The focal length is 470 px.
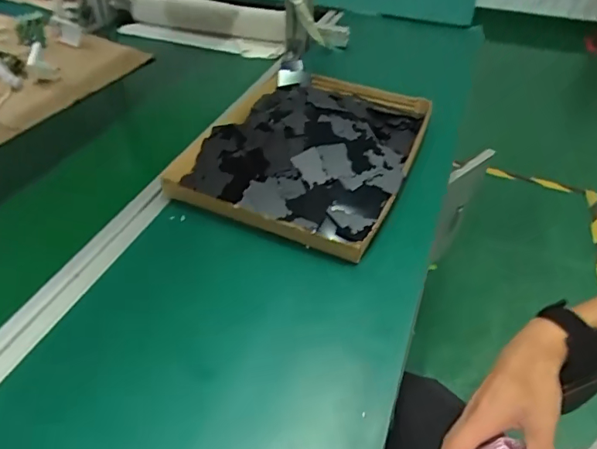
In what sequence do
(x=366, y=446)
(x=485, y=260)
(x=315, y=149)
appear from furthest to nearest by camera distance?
(x=485, y=260), (x=315, y=149), (x=366, y=446)

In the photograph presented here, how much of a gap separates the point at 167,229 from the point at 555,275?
152.2 centimetres

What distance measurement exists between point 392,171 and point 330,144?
0.081 meters

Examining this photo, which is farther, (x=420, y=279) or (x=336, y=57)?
(x=336, y=57)

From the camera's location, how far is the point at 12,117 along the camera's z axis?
83.2 centimetres

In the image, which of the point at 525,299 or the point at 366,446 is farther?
the point at 525,299

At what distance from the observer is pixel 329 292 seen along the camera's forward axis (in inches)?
18.42

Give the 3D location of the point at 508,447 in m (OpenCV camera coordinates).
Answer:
(0.184, 0.196, 0.410)

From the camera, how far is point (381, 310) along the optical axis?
1.507 feet

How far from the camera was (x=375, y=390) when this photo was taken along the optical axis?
1.268 ft

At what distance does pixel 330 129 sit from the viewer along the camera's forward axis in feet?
1.944

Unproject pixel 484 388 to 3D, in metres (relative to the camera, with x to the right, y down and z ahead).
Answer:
(0.171, 0.151, 0.430)

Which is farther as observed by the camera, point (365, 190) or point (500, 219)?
point (500, 219)

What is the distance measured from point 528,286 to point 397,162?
1.206 m

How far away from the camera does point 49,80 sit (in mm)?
796

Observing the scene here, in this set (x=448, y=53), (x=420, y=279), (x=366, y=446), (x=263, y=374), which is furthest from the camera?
(x=448, y=53)

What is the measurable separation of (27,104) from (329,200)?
606 millimetres

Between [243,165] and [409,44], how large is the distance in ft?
2.531

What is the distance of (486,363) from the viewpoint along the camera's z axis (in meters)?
1.403

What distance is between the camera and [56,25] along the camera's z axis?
0.874m

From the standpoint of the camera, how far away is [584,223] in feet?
5.661

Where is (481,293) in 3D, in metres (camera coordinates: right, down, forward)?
(0.578, 0.216, 1.479)

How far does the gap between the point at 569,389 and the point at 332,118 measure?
0.397 meters
